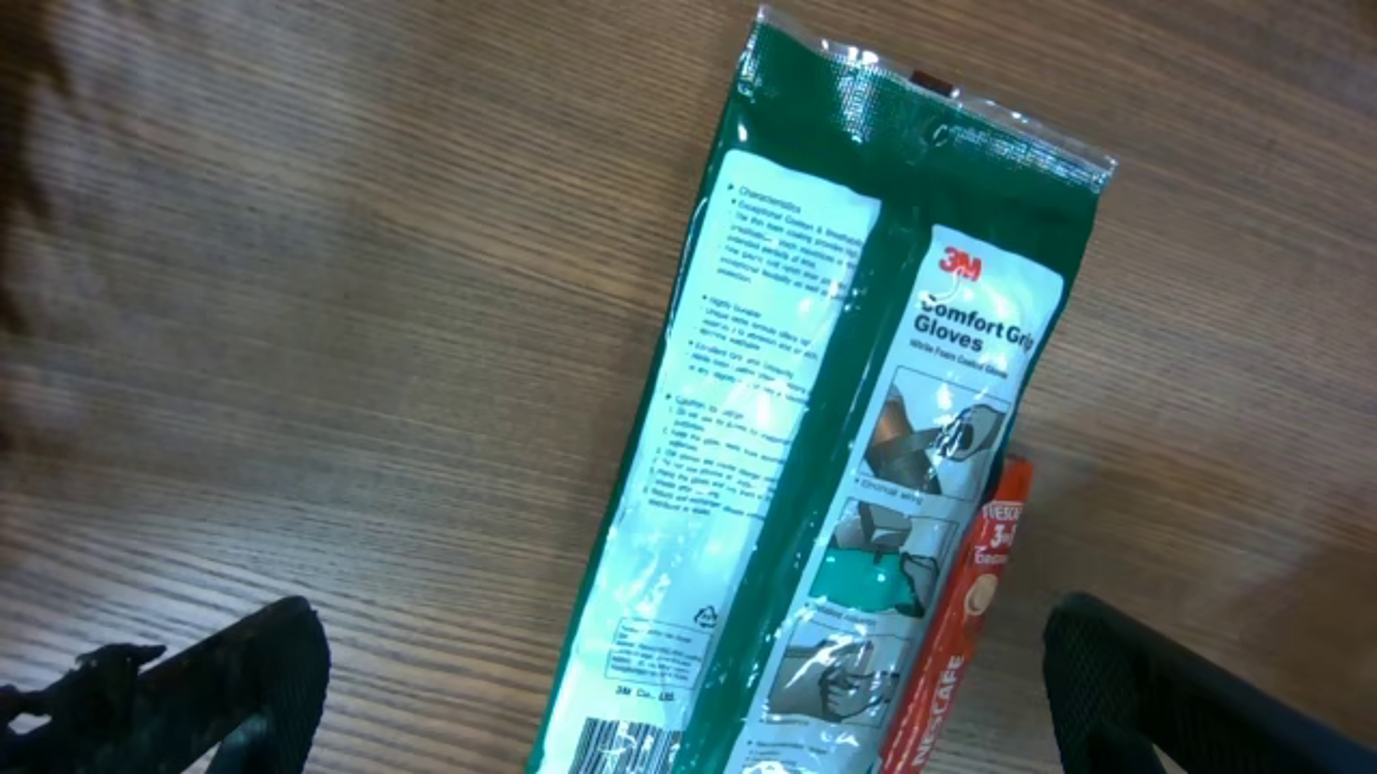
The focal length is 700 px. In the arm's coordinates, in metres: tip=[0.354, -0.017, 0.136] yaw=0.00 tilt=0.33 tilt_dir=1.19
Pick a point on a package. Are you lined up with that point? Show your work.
Package: at (887, 237)
Where the gripper would land: (634, 429)
Error right in the picture ≈ 0.081 m
Error up in the picture ≈ 0.063 m
Picture right, in the arm's axes = (cos(yaw), sin(yaw)) = (cos(0.00), sin(0.00)) = (1.000, 0.000)
Picture up, in the arm's axes = (-sin(yaw), cos(yaw)) = (0.000, 1.000)
Move = error right · picture right + error up · picture up = 0.081 · (1.000, 0.000) + 0.063 · (0.000, 1.000) = (0.081, 0.063) m
New position = tip + move = (0.354, -0.017) + (0.081, 0.063) = (0.435, 0.046) m
Distance to move = √(0.081² + 0.063²) = 0.103 m
Lined up (within 0.02 m)? 0.103 ≥ 0.02, so no
